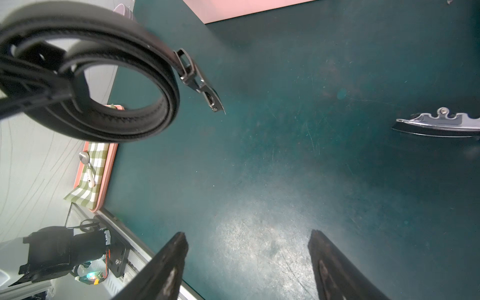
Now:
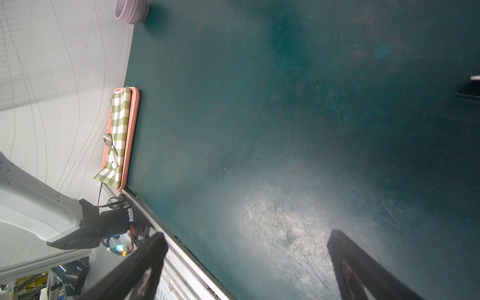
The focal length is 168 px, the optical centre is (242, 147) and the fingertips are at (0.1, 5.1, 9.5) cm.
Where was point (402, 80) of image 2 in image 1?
[357, 116]
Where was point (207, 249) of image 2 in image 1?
[194, 267]
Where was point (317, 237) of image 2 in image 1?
[298, 245]
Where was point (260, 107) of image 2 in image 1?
[247, 131]
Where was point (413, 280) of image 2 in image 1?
[373, 275]
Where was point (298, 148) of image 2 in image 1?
[280, 167]
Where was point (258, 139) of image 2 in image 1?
[246, 159]
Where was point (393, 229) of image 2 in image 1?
[356, 233]
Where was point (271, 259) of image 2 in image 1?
[258, 270]
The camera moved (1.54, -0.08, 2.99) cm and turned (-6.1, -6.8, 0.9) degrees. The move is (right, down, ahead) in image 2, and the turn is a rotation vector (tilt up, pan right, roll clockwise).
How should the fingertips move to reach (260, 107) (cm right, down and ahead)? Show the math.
In image 1: (247, 131)
Lens distortion: small
Without the rotation = (247, 131) rotated by (6.1, 6.8, -0.9) degrees = (267, 112)
Disparity in x = 267 - 260 = 7 px, too small to triangulate
Depth: about 25.7 cm
Right of the camera: about 2.7 cm
Down from the camera: about -5.7 cm
Offset = (right, down, depth) - fingertips = (2.7, -5.7, 25.7) - (0.1, 5.1, 9.5) = (2.6, -10.8, 16.2) cm
Between the fingers? no
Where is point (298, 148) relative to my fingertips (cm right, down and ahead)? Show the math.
In image 1: (280, 167)
Lens distortion: small
Without the rotation = (280, 167) rotated by (6.1, 6.8, -0.9) degrees = (301, 149)
Disparity in x = 301 - 298 = 3 px, too small to triangulate
Depth: about 21.6 cm
Right of the camera = (x - centre x) * depth / focal length = (298 - 242) * 21.6 / 168 = 7.2 cm
Down from the camera = (y - centre y) * depth / focal length = (148 - 147) * 21.6 / 168 = 0.1 cm
Offset = (right, down, depth) - fingertips = (7.2, 0.1, 21.6) - (0.1, 5.1, 9.5) = (7.1, -5.0, 12.1) cm
Between the fingers? no
